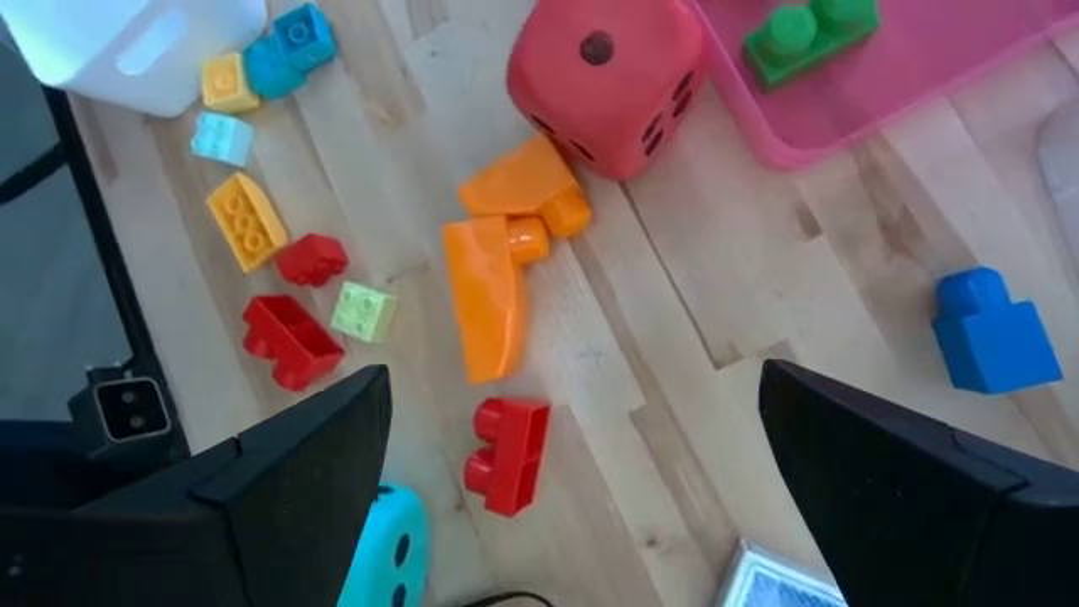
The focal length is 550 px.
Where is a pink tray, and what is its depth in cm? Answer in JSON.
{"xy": [941, 39], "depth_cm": 29.7}
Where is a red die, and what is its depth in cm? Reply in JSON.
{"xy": [604, 75], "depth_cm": 26.2}
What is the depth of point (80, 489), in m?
0.37
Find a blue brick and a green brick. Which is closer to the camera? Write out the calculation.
Blue brick: pixel (995, 344), depth ≈ 25.7 cm
Green brick: pixel (365, 306), depth ≈ 35.2 cm
Comparison: 25.7 < 35.2
Closer: blue brick
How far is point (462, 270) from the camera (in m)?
0.32
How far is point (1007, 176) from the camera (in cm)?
28.7
